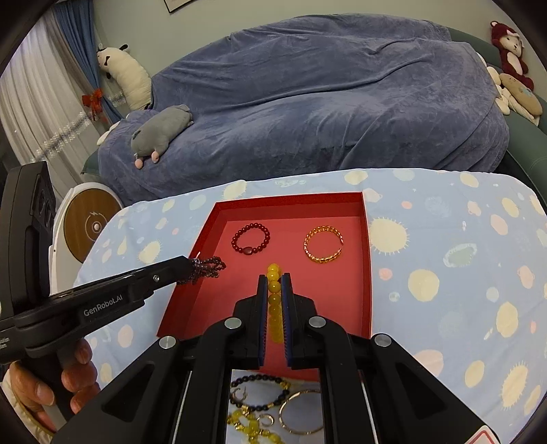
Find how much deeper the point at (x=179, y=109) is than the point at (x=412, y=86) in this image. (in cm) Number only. 37.1
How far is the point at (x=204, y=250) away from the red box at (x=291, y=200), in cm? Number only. 15.7
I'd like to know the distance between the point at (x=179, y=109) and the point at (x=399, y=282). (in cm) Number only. 135.6
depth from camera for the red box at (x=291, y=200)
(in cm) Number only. 32.1
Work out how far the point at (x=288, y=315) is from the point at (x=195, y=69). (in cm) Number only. 153.2
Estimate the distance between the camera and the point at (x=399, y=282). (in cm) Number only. 22.9
